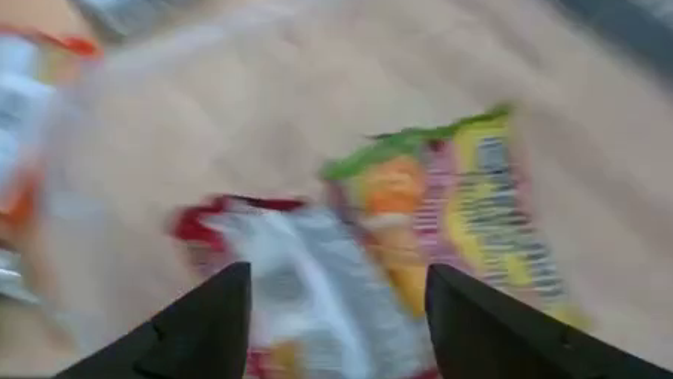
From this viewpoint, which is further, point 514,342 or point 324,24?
point 324,24

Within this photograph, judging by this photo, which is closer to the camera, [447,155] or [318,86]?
[447,155]

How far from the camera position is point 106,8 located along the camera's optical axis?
313 millimetres

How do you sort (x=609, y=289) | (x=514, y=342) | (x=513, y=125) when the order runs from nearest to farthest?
(x=514, y=342) < (x=609, y=289) < (x=513, y=125)

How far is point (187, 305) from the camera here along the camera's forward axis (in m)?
0.08

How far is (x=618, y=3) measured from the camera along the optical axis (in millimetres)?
361

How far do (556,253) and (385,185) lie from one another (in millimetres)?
124

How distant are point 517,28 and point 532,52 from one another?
21 millimetres

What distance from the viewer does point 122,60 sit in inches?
13.65

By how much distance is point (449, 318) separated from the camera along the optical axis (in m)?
0.09

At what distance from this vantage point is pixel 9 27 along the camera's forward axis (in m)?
0.32

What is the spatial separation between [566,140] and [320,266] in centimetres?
19.4

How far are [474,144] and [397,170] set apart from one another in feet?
0.15

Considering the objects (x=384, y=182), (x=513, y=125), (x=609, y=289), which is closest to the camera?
(x=384, y=182)

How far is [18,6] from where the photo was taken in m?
0.36

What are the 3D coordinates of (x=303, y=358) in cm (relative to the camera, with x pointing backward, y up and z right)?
(-22.0, -7.8, -1.5)

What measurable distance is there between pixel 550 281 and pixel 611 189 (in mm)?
98

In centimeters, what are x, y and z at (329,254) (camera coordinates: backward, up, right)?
(-25.4, -3.4, -0.4)

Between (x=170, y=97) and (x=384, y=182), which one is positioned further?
(x=170, y=97)

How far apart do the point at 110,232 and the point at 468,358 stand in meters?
0.28

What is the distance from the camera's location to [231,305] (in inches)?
3.25

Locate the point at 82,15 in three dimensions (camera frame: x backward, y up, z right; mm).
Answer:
(-330, 123, -180)

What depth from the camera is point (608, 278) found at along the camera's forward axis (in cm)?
30.7
